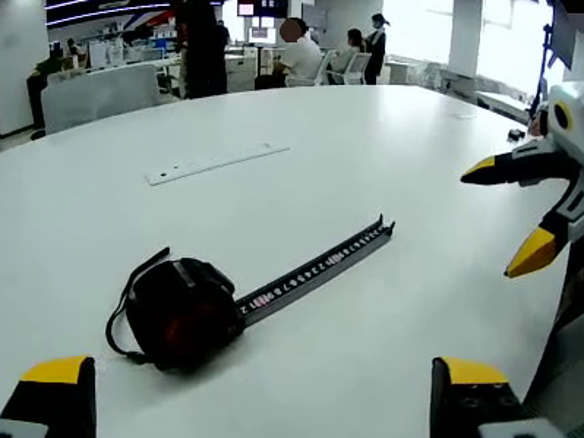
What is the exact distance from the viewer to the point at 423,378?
233 mm

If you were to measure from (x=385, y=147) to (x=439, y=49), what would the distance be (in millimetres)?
5927

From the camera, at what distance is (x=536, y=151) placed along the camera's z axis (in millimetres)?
244

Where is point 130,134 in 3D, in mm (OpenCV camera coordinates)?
(-441, -236, 751)

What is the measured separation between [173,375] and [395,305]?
23.0cm

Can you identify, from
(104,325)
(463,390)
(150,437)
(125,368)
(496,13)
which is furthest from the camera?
(496,13)

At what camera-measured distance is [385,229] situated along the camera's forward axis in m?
0.403

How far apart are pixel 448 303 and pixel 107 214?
1.603ft

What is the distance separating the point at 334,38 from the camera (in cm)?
667.5

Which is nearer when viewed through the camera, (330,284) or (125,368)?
(125,368)

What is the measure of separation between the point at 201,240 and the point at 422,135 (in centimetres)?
73.1

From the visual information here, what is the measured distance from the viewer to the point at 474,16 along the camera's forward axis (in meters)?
4.071

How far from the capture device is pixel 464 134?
0.924 m

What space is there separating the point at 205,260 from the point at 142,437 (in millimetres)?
216

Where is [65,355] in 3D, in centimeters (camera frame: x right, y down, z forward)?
(-21.8, 13.3, 22.0)

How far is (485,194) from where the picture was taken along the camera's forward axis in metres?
0.547

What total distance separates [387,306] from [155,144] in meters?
0.625

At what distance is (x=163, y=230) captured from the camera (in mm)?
398

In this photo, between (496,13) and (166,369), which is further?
(496,13)

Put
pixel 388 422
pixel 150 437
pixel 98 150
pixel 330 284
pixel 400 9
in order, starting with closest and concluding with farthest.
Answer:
pixel 150 437 < pixel 388 422 < pixel 330 284 < pixel 98 150 < pixel 400 9

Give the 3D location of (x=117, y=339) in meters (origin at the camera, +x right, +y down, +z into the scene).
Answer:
(-0.167, 0.116, 0.249)

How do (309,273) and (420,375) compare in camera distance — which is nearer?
(420,375)

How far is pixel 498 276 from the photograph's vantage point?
34.5 cm
